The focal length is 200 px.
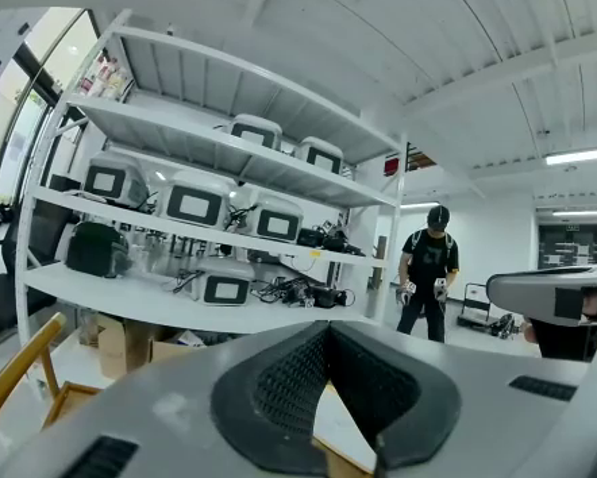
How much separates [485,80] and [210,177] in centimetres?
227.0

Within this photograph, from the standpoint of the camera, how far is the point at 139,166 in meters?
0.90

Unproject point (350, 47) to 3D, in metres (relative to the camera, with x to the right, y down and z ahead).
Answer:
(0.428, -1.757, 1.386)

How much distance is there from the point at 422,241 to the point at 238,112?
1.77 m

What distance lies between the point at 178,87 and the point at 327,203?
1401 millimetres

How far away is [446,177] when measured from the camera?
11.100 feet

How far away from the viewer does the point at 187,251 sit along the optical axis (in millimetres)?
4586

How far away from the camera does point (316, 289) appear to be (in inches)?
56.96

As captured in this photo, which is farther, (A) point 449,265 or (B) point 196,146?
(A) point 449,265

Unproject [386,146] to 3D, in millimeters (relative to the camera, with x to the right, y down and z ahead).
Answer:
(625, -664, 1288)

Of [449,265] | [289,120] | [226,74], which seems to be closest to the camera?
[226,74]

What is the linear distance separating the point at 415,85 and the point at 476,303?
3524mm

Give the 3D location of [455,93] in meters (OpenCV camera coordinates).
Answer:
(1.450, -1.365, 1.306)

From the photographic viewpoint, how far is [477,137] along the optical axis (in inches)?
75.65

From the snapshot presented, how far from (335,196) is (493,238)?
390.6 centimetres

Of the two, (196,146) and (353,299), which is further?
(353,299)

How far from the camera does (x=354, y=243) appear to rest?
1.68 meters

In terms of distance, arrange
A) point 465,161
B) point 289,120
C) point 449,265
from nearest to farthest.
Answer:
point 289,120 → point 449,265 → point 465,161

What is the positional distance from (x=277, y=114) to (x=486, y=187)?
436.6cm

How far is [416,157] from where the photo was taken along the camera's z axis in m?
4.01

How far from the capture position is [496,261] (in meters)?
2.91

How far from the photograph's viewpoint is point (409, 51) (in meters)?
1.22

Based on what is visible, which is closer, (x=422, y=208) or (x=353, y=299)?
(x=353, y=299)
